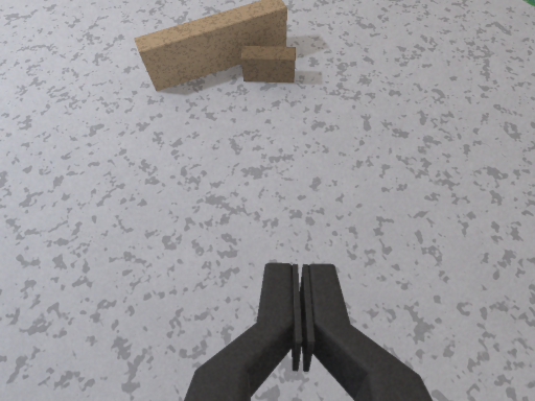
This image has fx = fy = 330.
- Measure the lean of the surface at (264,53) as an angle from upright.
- ~87 deg
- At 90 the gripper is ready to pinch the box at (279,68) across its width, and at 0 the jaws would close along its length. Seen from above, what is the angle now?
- ~2 deg
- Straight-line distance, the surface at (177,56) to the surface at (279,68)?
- ~4.1 inches
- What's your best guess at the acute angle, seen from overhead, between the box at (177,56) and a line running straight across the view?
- ~23 deg
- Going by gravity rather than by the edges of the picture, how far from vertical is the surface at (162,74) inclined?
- ~0 deg
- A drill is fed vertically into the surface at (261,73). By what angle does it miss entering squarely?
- ~90 deg
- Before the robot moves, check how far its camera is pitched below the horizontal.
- ~64 deg
